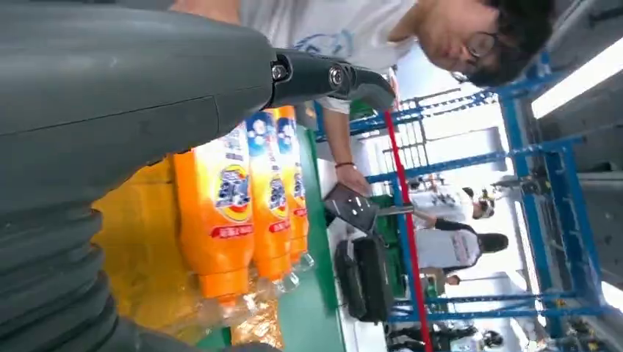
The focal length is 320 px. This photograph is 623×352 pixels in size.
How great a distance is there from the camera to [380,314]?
885 mm

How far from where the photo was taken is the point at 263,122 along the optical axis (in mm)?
431

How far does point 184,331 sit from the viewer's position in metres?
0.328

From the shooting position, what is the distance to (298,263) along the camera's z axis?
0.505 m

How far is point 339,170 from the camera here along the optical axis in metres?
0.996
